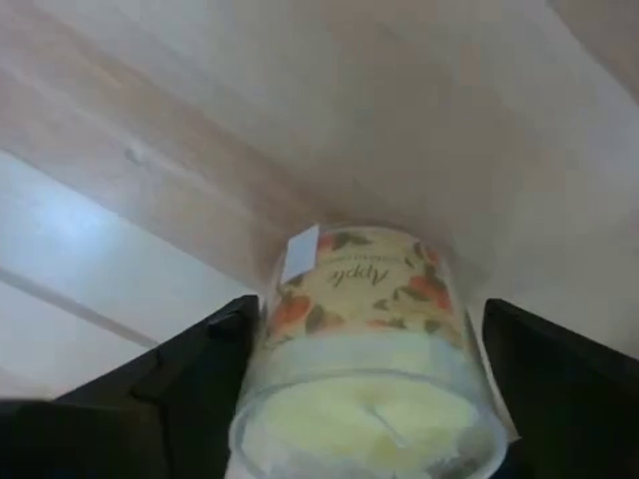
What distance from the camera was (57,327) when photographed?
13.8 centimetres

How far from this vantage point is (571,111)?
0.09 meters

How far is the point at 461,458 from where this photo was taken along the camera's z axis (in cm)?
9.0

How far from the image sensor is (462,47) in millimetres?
80

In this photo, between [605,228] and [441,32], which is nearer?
[441,32]

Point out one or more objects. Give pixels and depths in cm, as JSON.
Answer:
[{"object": "yellow candle jar", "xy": [364, 353], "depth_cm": 7.8}]

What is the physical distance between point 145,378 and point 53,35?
0.07 metres

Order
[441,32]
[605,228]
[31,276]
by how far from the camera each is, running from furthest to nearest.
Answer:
1. [31,276]
2. [605,228]
3. [441,32]

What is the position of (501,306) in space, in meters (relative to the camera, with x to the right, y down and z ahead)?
(0.042, 0.016, 0.099)

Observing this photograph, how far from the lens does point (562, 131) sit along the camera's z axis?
0.288ft

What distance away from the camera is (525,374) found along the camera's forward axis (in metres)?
0.09

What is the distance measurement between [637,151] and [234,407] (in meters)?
0.10

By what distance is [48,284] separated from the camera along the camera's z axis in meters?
0.12

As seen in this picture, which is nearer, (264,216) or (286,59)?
(286,59)

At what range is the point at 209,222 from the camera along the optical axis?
10.8 centimetres

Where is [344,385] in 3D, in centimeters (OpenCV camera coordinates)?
(0.4, 2.6, 7.8)

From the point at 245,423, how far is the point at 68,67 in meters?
0.08

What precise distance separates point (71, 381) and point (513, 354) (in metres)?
0.14
